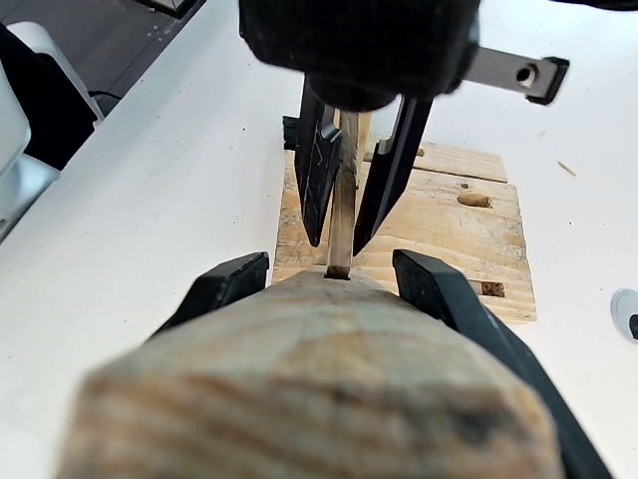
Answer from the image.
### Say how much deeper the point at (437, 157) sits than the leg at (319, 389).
10.0 inches

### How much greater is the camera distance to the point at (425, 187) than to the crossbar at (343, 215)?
6.1 inches

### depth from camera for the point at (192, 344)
2.5 inches

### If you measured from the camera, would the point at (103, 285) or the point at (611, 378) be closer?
The point at (103, 285)

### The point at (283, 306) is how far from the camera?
3.1 inches

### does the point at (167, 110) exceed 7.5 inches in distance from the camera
Yes

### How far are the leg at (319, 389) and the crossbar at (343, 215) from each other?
3.6 inches

